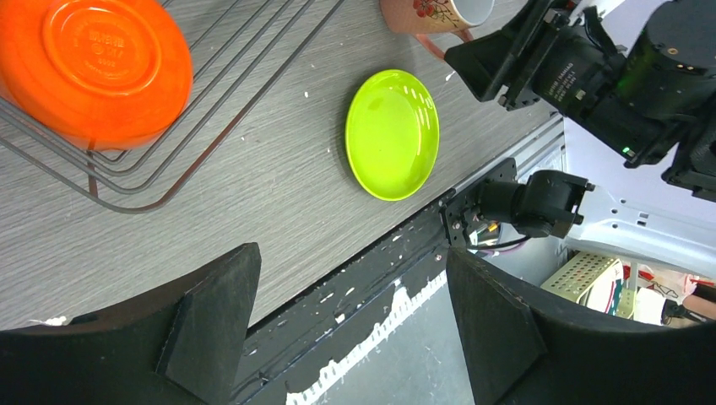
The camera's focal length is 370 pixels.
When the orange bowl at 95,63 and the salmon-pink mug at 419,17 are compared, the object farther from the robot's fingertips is the salmon-pink mug.
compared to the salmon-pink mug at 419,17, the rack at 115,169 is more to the left in this shot.
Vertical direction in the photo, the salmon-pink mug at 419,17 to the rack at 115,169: down.
